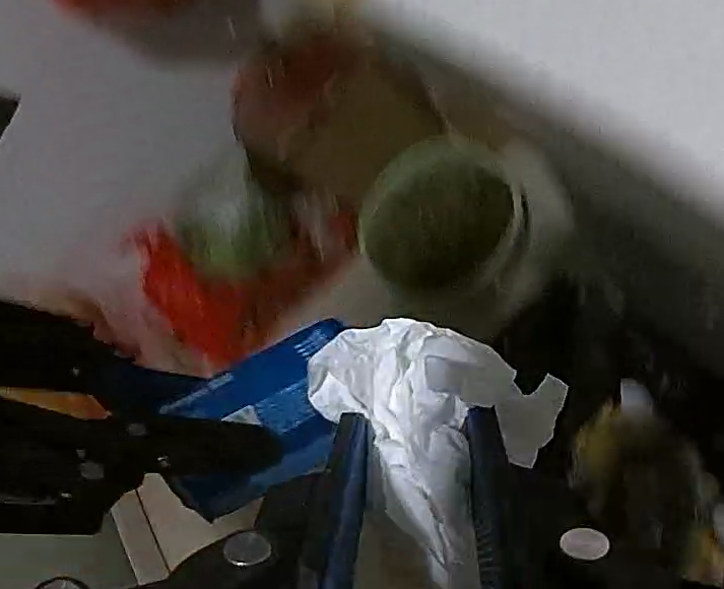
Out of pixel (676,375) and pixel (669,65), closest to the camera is pixel (669,65).
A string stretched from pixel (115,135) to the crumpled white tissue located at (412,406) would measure 48.3 inches.
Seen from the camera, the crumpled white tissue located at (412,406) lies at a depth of 5.0 inches.
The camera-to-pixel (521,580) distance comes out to 3.0 inches.
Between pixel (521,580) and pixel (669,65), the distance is 5.2 inches.
